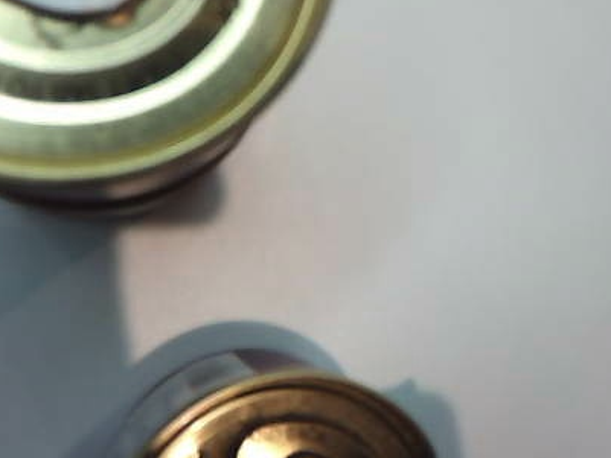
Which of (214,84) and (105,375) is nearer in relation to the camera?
(214,84)

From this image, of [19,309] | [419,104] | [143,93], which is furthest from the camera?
[419,104]

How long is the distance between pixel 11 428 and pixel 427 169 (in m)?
0.09

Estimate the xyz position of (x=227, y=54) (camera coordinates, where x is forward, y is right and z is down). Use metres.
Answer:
(0.068, -0.008, -0.017)

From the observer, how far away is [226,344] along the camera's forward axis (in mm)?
134

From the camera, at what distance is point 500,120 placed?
5.94 inches

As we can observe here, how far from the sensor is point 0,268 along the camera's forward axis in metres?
0.12

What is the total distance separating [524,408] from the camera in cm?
15.0

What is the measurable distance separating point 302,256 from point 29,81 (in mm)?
81

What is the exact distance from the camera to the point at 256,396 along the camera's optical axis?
0.10 meters

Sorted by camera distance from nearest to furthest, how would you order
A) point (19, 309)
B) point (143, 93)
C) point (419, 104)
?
1. point (143, 93)
2. point (19, 309)
3. point (419, 104)

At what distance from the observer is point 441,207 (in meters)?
0.15

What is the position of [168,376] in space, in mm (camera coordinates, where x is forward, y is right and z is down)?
(127, -25, 27)

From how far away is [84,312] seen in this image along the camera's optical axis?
5.01 inches

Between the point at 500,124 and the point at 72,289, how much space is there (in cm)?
9.5

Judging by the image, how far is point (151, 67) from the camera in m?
0.07

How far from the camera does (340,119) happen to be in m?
0.14

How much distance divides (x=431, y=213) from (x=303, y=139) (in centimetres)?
3.2

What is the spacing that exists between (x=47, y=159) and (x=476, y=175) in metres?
0.10

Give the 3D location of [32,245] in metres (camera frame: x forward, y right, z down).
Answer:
(0.126, -0.049, 0.003)

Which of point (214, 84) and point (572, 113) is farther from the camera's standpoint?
point (572, 113)

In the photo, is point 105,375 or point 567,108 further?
point 567,108

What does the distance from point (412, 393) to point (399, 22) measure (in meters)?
0.08
